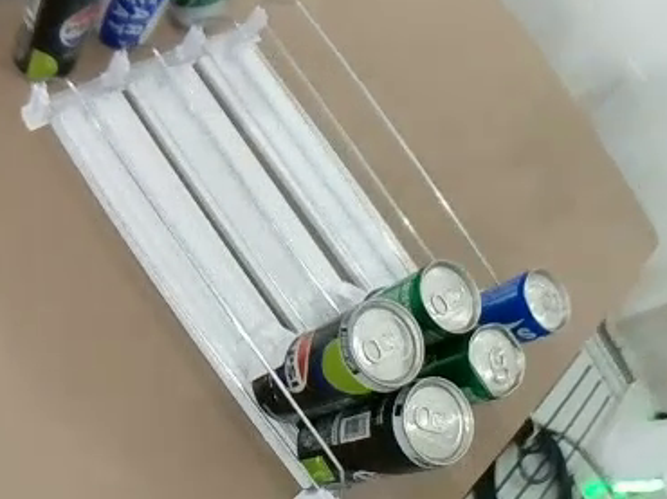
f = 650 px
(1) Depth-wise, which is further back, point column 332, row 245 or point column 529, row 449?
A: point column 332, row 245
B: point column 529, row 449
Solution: B: point column 529, row 449
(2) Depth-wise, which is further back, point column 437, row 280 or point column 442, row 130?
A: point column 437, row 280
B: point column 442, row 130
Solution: B: point column 442, row 130
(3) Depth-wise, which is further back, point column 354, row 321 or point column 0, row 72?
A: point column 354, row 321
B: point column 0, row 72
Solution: B: point column 0, row 72
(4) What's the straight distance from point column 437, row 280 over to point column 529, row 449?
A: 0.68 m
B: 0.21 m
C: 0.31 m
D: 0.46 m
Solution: D: 0.46 m
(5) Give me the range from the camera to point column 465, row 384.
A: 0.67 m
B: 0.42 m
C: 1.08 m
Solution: B: 0.42 m
